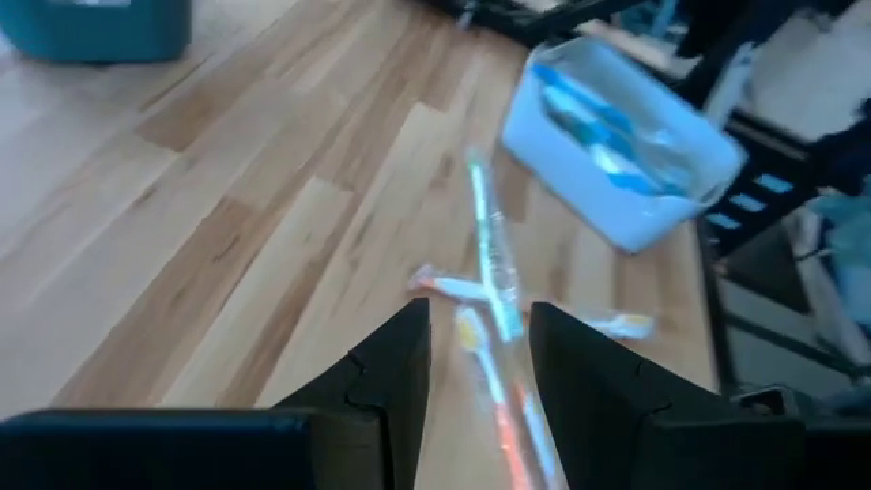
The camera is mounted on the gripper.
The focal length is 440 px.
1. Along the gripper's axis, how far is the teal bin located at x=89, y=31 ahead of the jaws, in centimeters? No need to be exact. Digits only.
25
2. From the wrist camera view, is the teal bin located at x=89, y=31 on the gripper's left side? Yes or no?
Yes.
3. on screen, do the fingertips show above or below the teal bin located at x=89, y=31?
Below.
